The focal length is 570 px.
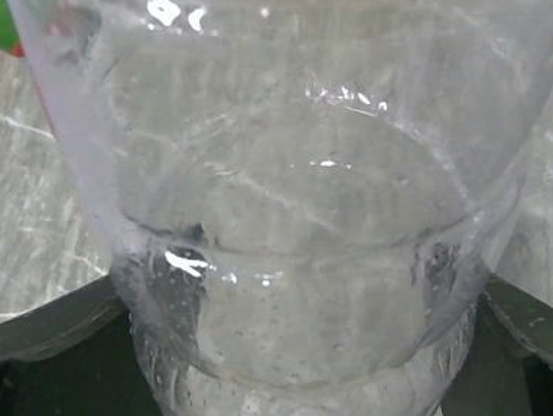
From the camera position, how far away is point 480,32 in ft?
0.921

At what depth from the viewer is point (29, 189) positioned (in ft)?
1.540

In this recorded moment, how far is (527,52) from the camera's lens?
28.2 centimetres

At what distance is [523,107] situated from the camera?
279 millimetres

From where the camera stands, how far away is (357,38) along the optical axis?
0.279 meters

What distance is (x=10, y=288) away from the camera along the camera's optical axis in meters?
0.441

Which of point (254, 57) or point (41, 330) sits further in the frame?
point (254, 57)

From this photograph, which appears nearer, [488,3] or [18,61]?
[488,3]

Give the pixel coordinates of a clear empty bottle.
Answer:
(312, 189)

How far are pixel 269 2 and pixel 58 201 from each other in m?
0.245

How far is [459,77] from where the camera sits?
274 millimetres

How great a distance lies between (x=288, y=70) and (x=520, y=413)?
0.229m

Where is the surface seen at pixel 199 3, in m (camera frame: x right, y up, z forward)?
(-0.040, 0.108, 0.298)

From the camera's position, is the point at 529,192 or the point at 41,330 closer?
the point at 41,330

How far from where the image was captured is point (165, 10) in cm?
30.0

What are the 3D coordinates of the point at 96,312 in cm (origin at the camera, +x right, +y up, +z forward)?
(-3.0, -1.7, 9.9)

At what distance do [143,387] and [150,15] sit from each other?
238 mm

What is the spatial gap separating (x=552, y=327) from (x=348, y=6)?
238mm
